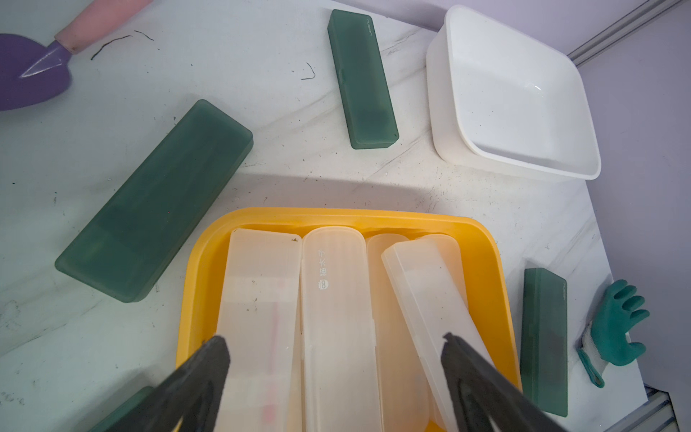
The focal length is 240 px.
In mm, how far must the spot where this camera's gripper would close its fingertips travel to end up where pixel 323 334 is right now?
153

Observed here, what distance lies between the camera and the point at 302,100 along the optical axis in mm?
339

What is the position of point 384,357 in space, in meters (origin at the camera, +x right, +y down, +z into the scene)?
(0.047, 0.142, 0.255)

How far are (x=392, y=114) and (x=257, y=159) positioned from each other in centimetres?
20.3

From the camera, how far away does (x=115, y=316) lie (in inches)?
8.90

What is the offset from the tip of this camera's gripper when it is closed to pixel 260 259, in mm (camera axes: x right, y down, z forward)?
(-75, -10, 130)

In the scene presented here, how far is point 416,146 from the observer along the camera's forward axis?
1.300ft

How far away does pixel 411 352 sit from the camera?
26.6 centimetres

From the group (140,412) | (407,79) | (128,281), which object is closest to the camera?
(140,412)

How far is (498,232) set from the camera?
425 mm

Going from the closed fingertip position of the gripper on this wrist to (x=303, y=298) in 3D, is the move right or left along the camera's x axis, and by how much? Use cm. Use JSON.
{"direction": "left", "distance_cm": 3.6}

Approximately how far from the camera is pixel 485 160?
361mm

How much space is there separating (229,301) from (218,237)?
0.173 ft

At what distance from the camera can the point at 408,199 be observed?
1.216 ft

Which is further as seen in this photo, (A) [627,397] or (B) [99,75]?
(A) [627,397]

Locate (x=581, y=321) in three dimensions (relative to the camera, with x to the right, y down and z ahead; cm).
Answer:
(45.5, 19.3, 45.7)

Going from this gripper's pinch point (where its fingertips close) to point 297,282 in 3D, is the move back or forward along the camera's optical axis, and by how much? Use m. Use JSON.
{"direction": "forward", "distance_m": 0.139}

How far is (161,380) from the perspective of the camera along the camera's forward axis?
228 millimetres

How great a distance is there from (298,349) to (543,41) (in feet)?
2.586

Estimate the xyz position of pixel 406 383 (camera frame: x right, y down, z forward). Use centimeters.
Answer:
(6.9, 16.7, 25.3)

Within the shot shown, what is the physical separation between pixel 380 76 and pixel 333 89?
75 mm

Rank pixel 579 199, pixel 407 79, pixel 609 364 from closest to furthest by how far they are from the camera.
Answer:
1. pixel 407 79
2. pixel 609 364
3. pixel 579 199

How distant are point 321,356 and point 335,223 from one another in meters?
0.122

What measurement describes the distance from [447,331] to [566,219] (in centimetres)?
44.1

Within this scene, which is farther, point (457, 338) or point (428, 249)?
point (428, 249)

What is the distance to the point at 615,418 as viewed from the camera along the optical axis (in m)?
0.437

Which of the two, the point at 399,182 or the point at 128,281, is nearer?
the point at 128,281
